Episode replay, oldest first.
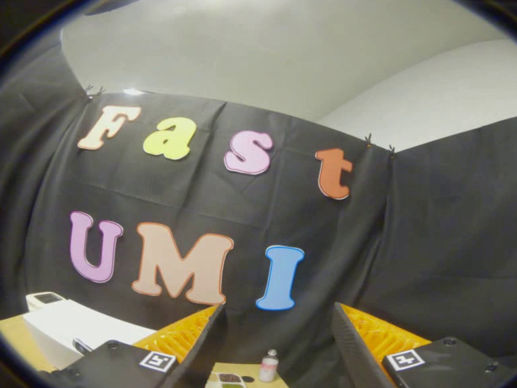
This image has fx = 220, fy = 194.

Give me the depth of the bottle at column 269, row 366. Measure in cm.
55.8
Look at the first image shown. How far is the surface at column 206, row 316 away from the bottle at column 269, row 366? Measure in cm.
77.7
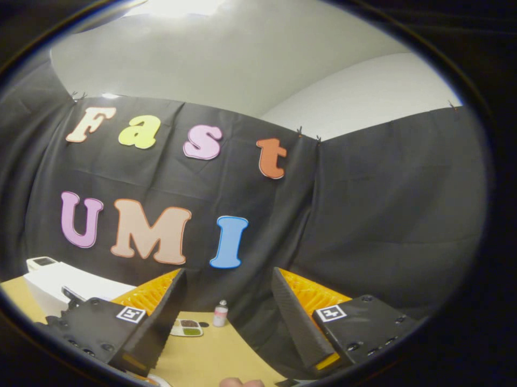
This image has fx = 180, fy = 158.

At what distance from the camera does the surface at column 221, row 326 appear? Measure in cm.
59.8
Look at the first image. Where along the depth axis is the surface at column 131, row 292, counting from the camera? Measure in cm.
65.3
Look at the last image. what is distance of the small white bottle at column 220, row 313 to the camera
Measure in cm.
62.3
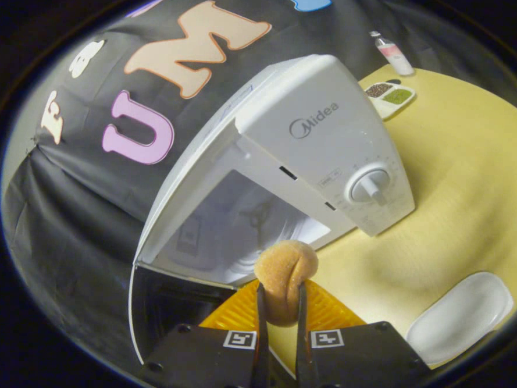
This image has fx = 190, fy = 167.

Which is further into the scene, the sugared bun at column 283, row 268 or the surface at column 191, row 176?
surface at column 191, row 176
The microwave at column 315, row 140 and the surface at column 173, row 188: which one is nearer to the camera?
microwave at column 315, row 140
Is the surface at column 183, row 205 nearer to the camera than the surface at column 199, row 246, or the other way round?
surface at column 183, row 205
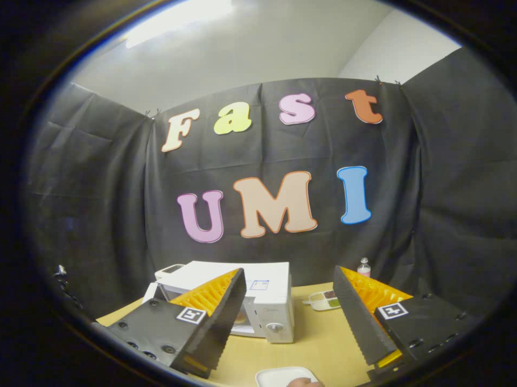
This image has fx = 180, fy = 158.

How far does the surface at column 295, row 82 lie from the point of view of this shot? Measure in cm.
88.2
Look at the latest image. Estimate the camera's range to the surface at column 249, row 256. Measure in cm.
83.7
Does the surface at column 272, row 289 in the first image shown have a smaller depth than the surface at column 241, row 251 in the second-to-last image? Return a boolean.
False
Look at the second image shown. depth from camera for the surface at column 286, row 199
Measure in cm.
105.8
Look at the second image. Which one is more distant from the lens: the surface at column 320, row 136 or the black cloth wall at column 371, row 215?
surface at column 320, row 136
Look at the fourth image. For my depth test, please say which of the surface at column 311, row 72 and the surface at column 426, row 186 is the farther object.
surface at column 311, row 72
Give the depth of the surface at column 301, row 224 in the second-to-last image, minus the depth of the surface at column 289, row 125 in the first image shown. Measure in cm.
-76.2
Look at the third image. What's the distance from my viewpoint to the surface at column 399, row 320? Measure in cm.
12.9
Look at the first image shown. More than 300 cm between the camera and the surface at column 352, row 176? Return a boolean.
False
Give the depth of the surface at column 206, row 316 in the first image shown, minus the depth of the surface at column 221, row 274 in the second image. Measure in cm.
-70.4
